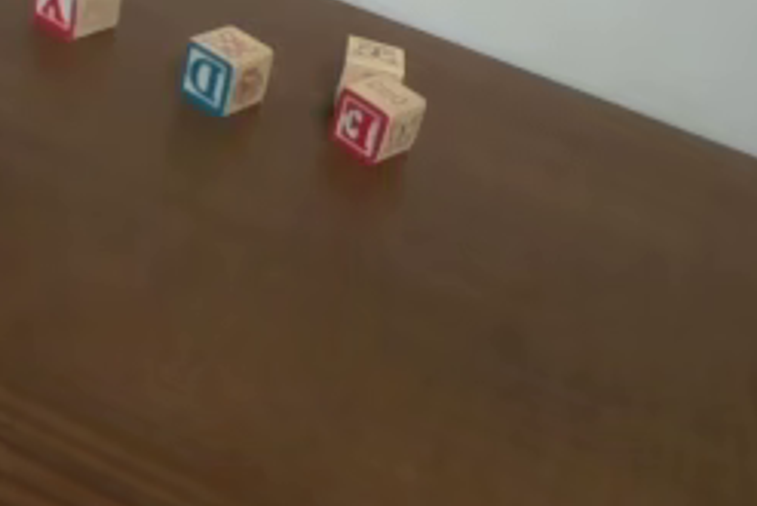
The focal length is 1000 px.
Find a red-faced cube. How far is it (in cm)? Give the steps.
Location: (378, 115)
Edge pixels: (335, 119), (421, 119)
Size in pixels = 421 − 335 = 86 px
Actual size ≈ 4.1 cm
Depth = focal length × actual size ÷ size in pixels = 1000 × 4.1 ÷ 86 = 47.7 cm
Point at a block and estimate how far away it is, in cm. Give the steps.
Location: (228, 69)
Edge pixels: (189, 60), (268, 83)
Size in pixels = √((268 − 189)² + (83 − 60)²) = 82 px
Actual size ≈ 4.0 cm
Depth = focal length × actual size ÷ size in pixels = 1000 × 4.0 ÷ 82 = 48.8 cm
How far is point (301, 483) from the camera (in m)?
0.308
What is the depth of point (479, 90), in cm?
58.8
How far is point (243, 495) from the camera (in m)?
0.297
